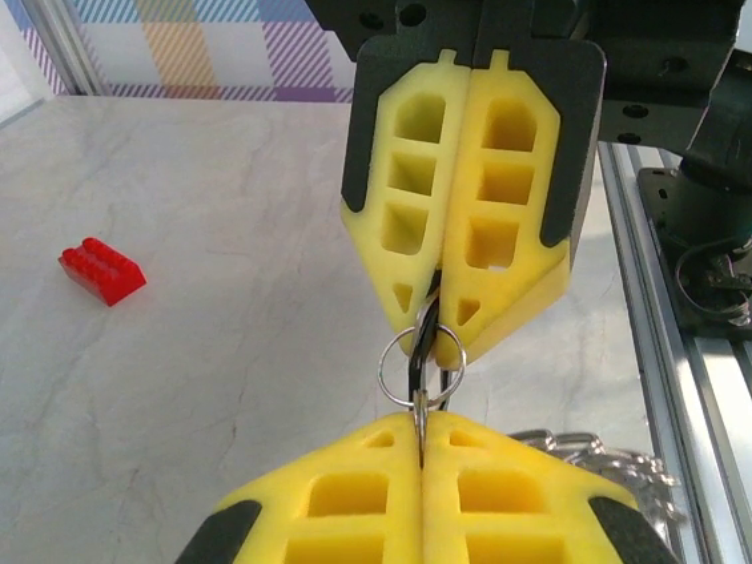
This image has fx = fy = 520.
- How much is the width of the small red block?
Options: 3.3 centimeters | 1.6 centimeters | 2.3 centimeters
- 3.3 centimeters
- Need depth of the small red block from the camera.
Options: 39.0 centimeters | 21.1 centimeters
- 39.0 centimeters
